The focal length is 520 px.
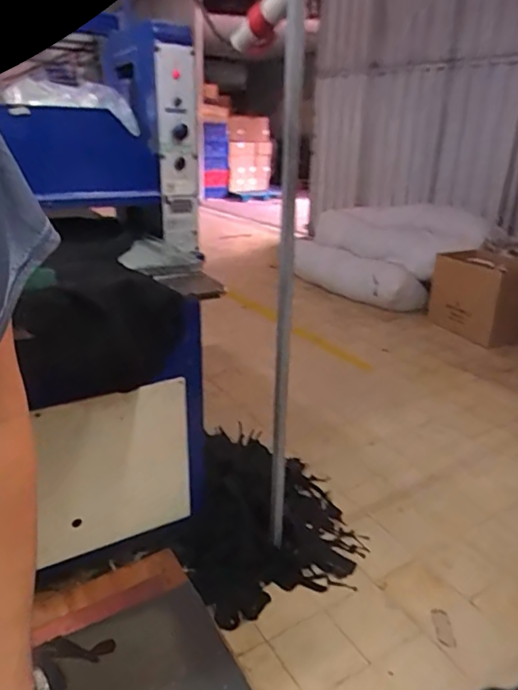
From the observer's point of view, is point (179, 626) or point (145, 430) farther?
point (145, 430)

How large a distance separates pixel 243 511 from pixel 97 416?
59.6 cm

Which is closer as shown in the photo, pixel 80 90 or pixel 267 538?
pixel 80 90

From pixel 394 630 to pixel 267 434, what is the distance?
1303 mm

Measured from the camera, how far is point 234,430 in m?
2.949

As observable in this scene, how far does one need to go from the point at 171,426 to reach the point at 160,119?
0.853 metres

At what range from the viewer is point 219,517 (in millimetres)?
1721

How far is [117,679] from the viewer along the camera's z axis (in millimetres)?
1194

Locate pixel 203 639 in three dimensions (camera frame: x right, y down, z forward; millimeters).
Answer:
(-136, 730, 1292)

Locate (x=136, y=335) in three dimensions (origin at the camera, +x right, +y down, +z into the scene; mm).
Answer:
(-214, -17, 908)

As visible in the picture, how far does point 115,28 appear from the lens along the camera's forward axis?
1578 millimetres

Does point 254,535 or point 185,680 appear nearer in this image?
point 185,680

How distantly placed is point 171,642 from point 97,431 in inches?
22.52

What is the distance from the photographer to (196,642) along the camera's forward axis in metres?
1.287

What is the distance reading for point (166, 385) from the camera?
153.4cm

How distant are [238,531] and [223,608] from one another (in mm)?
232

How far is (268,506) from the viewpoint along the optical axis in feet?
5.591

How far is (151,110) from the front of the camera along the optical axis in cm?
132.2

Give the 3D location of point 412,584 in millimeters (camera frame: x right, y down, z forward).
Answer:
(484, 755, 1646)

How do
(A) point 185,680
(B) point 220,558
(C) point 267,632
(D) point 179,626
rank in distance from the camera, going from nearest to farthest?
(A) point 185,680 < (D) point 179,626 < (C) point 267,632 < (B) point 220,558

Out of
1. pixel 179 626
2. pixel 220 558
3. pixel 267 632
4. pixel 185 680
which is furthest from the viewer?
pixel 220 558

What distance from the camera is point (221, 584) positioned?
5.288 feet

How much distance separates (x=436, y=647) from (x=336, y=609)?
0.289m
